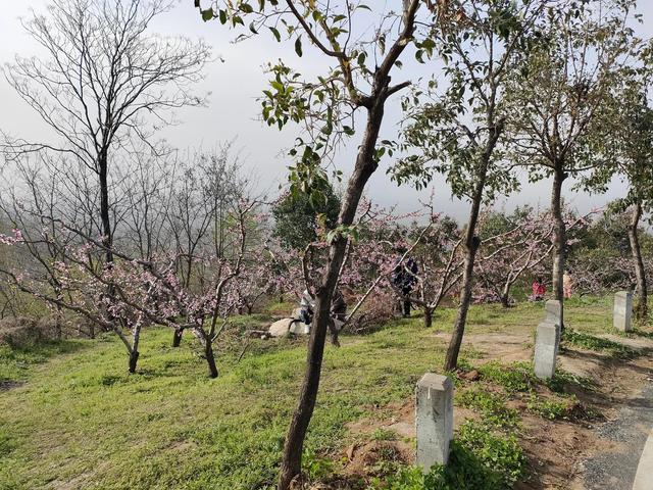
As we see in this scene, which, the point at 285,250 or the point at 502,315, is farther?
the point at 285,250

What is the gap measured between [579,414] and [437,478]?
3.20m

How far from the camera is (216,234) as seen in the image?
58.5 ft

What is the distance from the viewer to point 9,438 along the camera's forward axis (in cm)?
689

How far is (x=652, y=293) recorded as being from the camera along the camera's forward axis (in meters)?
20.1

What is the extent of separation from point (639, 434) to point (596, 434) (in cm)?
57

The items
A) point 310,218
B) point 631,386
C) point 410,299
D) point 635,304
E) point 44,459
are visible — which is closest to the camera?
point 44,459

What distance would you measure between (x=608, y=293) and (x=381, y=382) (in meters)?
16.7

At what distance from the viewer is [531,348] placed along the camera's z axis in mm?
8672

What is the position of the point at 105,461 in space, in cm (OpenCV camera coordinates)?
(-283, 277, 561)

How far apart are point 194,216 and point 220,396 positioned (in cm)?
1415

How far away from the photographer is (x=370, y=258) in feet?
46.5

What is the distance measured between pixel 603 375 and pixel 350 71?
23.8 feet

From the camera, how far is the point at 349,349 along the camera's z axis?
33.7 feet

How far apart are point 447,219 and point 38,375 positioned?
15434 mm

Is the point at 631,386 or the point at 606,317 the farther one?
the point at 606,317

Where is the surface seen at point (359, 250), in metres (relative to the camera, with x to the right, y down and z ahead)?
(1.11, 0.19, 14.68)

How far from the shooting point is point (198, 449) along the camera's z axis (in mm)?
5492

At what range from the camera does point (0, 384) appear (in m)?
10.4

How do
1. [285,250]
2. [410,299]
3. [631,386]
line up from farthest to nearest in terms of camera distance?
[285,250] > [410,299] > [631,386]

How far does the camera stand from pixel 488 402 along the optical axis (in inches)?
229

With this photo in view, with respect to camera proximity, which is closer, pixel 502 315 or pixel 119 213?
pixel 502 315

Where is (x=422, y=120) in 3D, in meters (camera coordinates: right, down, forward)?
(1.47, -1.89, 6.69)
